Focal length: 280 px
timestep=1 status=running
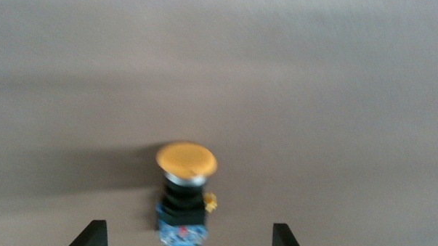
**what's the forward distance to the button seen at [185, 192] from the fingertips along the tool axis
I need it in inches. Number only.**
1.1

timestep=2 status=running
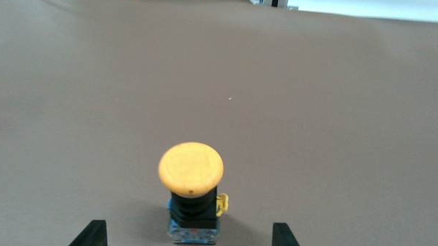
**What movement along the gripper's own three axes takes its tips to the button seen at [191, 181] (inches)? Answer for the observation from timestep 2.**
right: 0.0, up: 1.4, back: 0.1

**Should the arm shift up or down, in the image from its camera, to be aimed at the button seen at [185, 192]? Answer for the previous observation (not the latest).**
up

